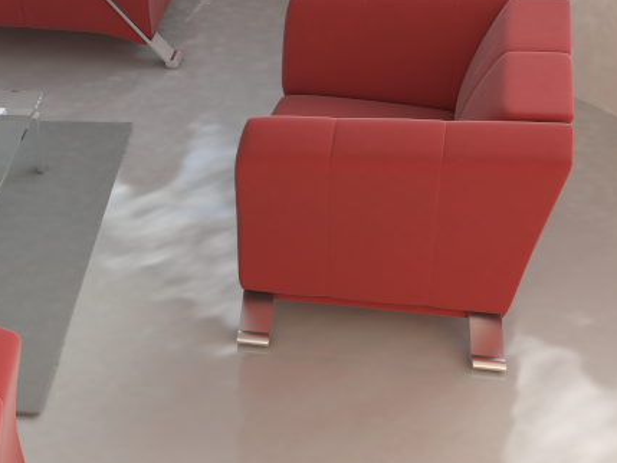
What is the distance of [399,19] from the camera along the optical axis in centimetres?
435

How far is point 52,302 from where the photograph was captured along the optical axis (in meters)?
4.07

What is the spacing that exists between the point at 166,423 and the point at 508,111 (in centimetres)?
130

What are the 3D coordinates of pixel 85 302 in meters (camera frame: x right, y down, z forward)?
(-0.72, 0.23, 4.08)

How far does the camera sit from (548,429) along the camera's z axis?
11.9ft

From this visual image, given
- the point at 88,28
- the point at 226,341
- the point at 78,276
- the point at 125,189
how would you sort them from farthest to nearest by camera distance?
1. the point at 88,28
2. the point at 125,189
3. the point at 78,276
4. the point at 226,341

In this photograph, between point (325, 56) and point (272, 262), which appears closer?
point (272, 262)

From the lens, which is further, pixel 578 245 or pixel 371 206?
pixel 578 245

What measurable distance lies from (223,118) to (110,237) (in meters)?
0.90

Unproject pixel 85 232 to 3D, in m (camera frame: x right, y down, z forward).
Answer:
(-0.78, 0.00, 4.41)

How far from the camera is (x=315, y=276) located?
3.87 meters

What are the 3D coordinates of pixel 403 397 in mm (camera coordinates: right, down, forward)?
(276, 486, 3737)

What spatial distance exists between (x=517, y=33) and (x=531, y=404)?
1146 millimetres

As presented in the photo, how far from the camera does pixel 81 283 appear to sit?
416 cm

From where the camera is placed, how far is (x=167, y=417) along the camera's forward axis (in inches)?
143

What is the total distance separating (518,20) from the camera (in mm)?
4114

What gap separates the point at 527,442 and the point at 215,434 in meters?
0.87

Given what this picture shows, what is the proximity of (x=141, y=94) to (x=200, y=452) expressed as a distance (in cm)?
211

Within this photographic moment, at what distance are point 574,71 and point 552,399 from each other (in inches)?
73.0

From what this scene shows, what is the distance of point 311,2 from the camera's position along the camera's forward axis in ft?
14.4

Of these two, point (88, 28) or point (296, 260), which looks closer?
point (296, 260)

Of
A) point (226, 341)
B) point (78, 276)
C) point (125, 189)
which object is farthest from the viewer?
point (125, 189)

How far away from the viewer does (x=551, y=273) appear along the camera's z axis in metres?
4.26
